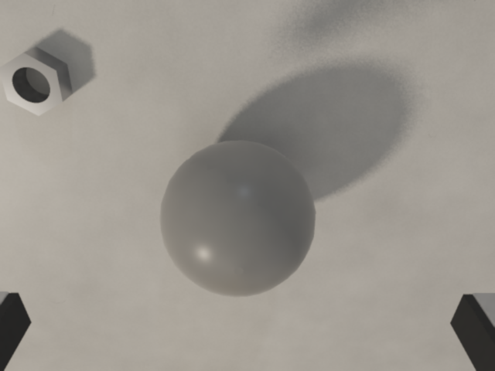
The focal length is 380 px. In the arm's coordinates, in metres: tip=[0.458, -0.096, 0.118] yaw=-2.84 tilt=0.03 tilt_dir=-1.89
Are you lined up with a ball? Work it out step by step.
Ball: pixel (237, 218)
Spot straight below the gripper: (241, 240)
Error right in the image ≈ -0.001 m
Error up in the image ≈ 0.006 m
Image right, in the arm's axes = (cos(yaw), sin(yaw)) = (cos(-2.84), sin(-2.84)) = (-0.955, -0.297)
Image up, in the arm's axes = (-sin(yaw), cos(yaw)) = (0.297, -0.955)
Move = error right · image right + error up · image up = -0.001 · (-0.955, -0.297) + 0.006 · (0.297, -0.955) = (0.003, -0.005) m
Target = tip + move = (0.458, -0.096) + (0.003, -0.005) = (0.461, -0.101) m
Distance to move = √(0.003² + (-0.005)²) = 0.006 m
Lined up (within 0.02 m)? 0.006 < 0.02, so yes
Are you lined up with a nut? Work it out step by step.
Nut: pixel (22, 86)
Spot straight below the gripper: (241, 240)
Error right in the image ≈ -0.078 m
Error up in the image ≈ 0.032 m
Image right, in the arm's axes = (cos(yaw), sin(yaw)) = (cos(-2.84), sin(-2.84)) = (-0.955, -0.297)
Image up, in the arm's axes = (-sin(yaw), cos(yaw)) = (0.297, -0.955)
Move = error right · image right + error up · image up = -0.078 · (-0.955, -0.297) + 0.032 · (0.297, -0.955) = (0.084, -0.007) m
Target = tip + move = (0.458, -0.096) + (0.084, -0.007) = (0.542, -0.103) m
Distance to move = √(0.084² + (-0.007)²) = 0.084 m
Lined up (within 0.02 m)? 0.084 ≥ 0.02, so no
